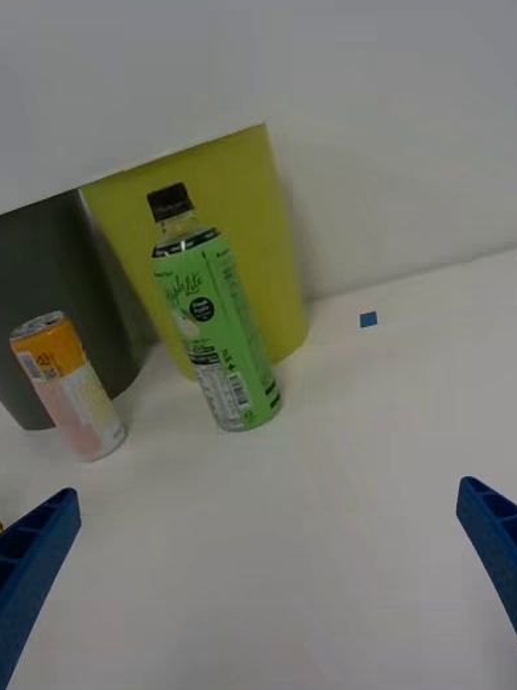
Query: What distance separates point (230, 136) from the camera? Tell me briefly.
Result: Estimated at 45.2 cm.
Query: Find the depth of the green bottle at (212, 321). Tell me briefly.
Result: It's roughly 40.4 cm from the lens.
Query: How far away from the viewer does the light green bin at (248, 195) sit? Tell me briefly.
Result: It's about 48.1 cm away.
Query: How do point (435, 273) and point (495, 374) compare, which is closer to the camera? Tell me briefly.
Result: Point (495, 374), it seems.
Query: What is the distance between the camera and point (32, 534)? Tell me briefly.
Result: Depth: 12.8 cm.
Query: what depth is point (123, 238) at
Tell me briefly.
Result: 49.1 cm, roughly.
